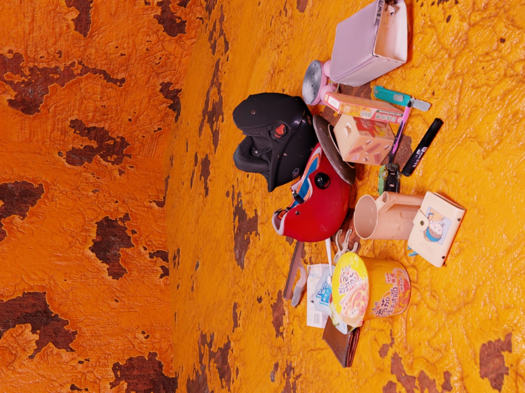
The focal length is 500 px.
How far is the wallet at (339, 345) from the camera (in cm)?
116.4
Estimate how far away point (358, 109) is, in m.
1.01
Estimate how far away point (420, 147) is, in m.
0.95
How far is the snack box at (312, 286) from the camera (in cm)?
127.7
